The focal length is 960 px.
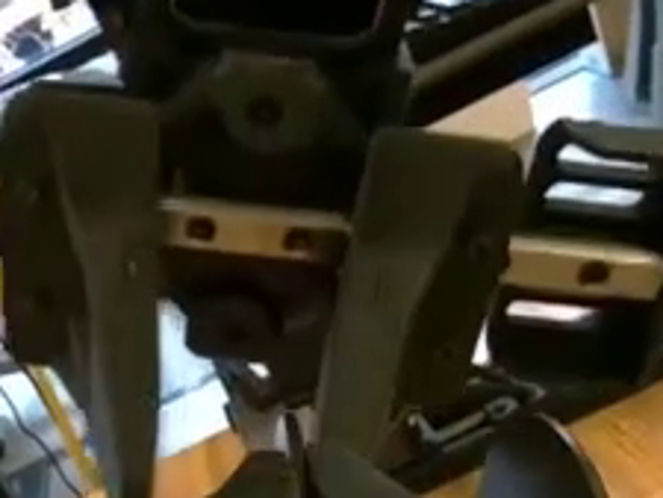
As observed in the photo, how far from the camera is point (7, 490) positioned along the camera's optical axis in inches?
86.75

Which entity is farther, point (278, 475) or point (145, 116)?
point (145, 116)

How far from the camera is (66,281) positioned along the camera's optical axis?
0.18 meters

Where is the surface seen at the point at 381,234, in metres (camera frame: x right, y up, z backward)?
(0.008, 0.002, -0.173)

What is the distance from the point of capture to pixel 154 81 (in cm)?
19.7

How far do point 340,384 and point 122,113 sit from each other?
63mm

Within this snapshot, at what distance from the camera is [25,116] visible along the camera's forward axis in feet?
0.55

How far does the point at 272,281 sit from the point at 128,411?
0.07 m

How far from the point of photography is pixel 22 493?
2.45 meters

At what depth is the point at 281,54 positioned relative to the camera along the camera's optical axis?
19.8cm

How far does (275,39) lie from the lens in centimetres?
19.8

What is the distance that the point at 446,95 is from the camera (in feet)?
3.14

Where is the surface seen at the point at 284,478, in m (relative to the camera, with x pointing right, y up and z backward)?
(-0.005, -0.022, -0.092)

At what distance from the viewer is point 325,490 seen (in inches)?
3.48

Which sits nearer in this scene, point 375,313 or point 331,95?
point 375,313

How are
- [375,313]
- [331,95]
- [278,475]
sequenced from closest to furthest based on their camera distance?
[278,475], [375,313], [331,95]

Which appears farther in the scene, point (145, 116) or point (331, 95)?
point (331, 95)

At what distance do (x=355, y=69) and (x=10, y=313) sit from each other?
8.6 centimetres

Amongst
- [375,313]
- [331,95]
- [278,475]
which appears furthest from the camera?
[331,95]

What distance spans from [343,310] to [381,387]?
0.051 feet

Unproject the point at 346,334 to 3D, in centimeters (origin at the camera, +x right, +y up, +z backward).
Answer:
(0.2, -1.4, -16.0)

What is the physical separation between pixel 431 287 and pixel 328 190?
36 millimetres

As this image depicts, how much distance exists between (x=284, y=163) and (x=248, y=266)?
2.3 centimetres
